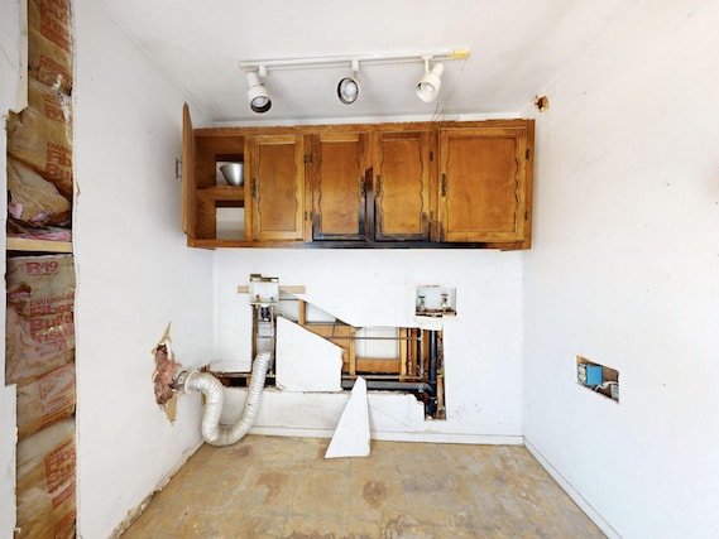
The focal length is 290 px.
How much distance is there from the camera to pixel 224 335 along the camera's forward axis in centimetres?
229

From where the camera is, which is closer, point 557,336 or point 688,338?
point 688,338

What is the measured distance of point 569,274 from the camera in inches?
68.0

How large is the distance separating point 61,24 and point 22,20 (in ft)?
0.50

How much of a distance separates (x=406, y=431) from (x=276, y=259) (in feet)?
5.38

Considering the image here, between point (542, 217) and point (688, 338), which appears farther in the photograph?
point (542, 217)

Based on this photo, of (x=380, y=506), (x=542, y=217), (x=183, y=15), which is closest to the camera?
(x=183, y=15)

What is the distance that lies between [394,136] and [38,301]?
1878 millimetres

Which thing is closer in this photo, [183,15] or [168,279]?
[183,15]

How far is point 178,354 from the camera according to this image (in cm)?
182

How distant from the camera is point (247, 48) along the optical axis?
1484 mm

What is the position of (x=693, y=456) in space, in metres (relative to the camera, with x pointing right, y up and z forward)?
(1.16, -0.66, 1.10)

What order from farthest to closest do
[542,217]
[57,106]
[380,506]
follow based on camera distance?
[542,217], [380,506], [57,106]

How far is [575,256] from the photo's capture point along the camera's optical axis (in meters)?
1.68

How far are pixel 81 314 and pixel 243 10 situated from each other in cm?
147

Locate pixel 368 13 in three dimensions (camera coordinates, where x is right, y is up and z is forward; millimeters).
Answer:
(32, 1125, 1295)

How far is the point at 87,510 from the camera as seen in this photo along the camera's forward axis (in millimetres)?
1177

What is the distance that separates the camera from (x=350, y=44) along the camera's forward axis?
1.48m

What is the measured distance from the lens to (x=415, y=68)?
169 centimetres

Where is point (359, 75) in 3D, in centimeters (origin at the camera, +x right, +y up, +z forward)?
(-1, 114, 172)

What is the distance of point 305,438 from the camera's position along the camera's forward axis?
219 cm

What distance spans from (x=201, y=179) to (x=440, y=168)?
1588 mm

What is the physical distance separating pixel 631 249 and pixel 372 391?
176 centimetres
